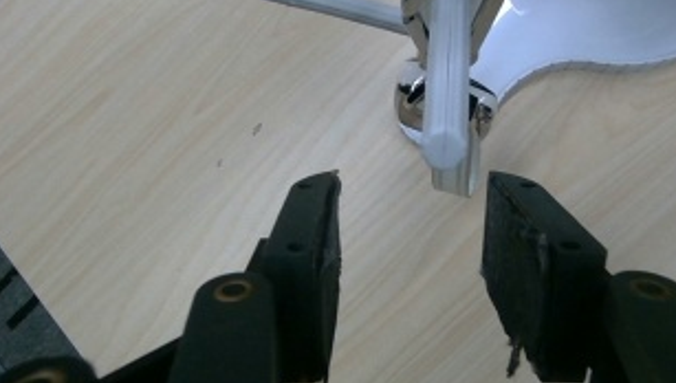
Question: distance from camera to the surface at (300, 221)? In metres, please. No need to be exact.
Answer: about 0.09 metres

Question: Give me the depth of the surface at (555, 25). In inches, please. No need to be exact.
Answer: about 10 inches

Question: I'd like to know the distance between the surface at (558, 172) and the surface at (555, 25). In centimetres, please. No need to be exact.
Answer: about 8 centimetres

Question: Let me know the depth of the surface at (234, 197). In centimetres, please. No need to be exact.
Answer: about 31 centimetres

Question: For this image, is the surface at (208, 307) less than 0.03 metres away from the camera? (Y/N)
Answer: N

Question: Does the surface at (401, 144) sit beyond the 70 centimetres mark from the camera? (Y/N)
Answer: N

